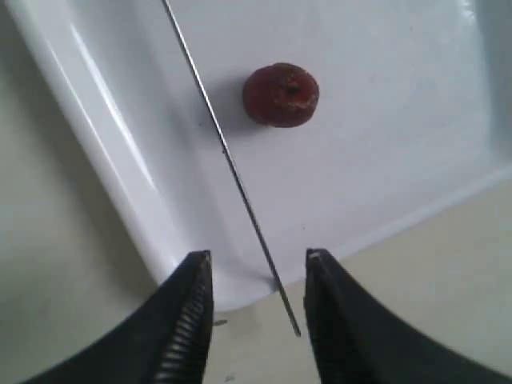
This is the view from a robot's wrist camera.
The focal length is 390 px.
The sideways correction needed to align the end effector with the glossy white plastic tray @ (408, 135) is 69 millimeters to the right.
For the fingertips to be even with the rod, the arm must advance 57 millimeters.
Relative to my fingers, the rod is on my left.
In the wrist camera image, the vertical offset of the rod from the gripper's pointing line is 64 millimeters up.
